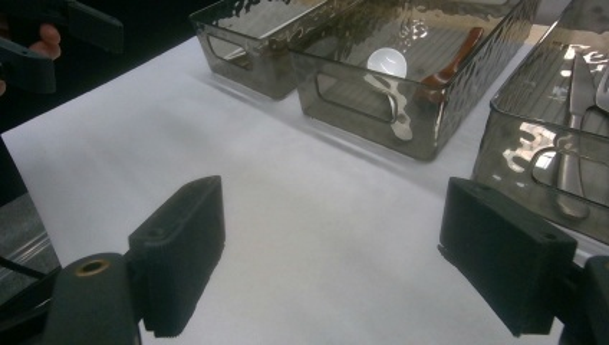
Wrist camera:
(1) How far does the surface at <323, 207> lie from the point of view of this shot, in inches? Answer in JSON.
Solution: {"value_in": 10.1}
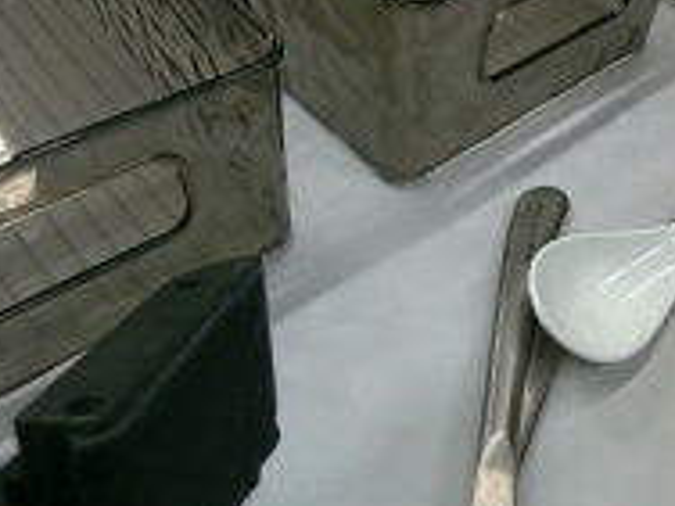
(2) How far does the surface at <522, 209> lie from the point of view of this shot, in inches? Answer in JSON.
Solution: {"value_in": 10.5}
